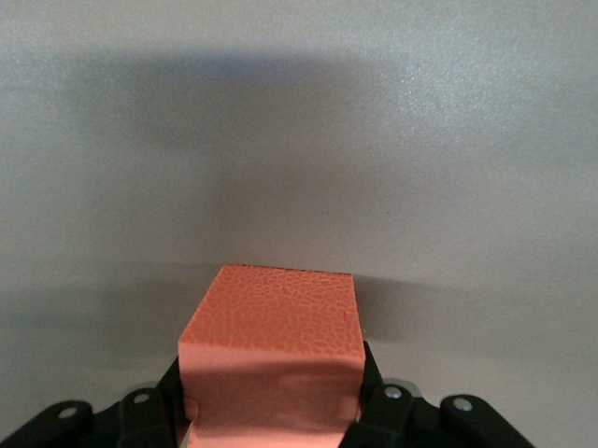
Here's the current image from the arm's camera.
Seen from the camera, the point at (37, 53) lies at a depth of 13.9 cm.
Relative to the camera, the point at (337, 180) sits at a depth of 14.9 cm.
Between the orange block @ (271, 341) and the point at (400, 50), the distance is 11.3 cm.
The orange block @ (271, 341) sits 12.1 cm from the camera.
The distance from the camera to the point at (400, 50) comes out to 13.1 cm.
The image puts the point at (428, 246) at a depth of 15.6 cm.
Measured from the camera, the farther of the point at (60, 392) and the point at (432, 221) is the point at (60, 392).
